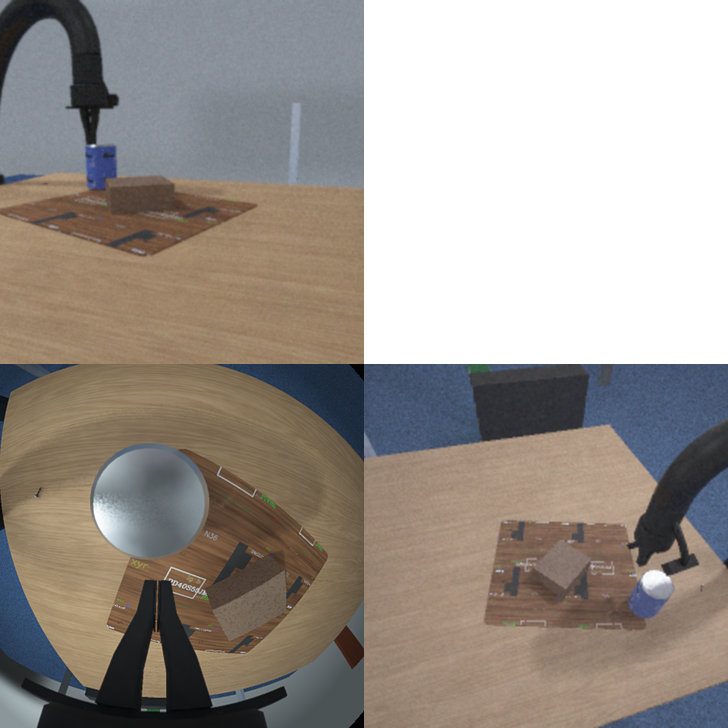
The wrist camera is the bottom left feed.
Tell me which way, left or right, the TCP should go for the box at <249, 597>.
Right
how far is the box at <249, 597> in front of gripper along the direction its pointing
59 mm
